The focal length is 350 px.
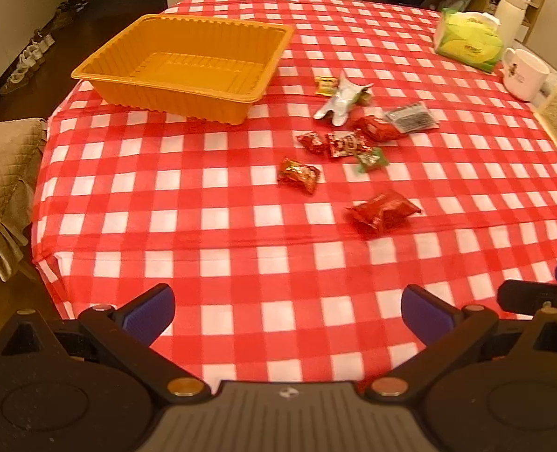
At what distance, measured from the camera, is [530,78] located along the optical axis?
48.9 centimetres

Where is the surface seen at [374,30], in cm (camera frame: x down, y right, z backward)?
(-40.2, 19.9, -61.9)

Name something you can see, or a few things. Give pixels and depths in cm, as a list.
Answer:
- checked tablecloth [251,281]: 32.2 cm

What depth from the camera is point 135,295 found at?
0.999ft

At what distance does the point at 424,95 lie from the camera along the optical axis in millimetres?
499

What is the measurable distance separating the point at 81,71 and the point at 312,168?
0.34m

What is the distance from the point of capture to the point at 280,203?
37.1 cm

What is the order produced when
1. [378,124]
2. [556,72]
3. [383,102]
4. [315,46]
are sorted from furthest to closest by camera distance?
[556,72] → [315,46] → [383,102] → [378,124]

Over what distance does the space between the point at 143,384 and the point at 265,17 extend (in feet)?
2.34

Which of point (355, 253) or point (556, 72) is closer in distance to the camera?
point (355, 253)

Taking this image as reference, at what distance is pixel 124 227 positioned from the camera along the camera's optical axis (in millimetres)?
342

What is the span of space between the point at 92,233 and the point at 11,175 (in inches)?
30.08

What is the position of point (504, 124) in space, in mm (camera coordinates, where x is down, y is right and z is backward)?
(-168, 385, -484)

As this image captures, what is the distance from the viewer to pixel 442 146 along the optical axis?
17.27 inches

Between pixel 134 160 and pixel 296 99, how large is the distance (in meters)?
0.23

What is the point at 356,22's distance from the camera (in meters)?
0.64

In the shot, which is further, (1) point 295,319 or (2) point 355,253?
(2) point 355,253

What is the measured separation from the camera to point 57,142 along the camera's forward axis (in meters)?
0.40
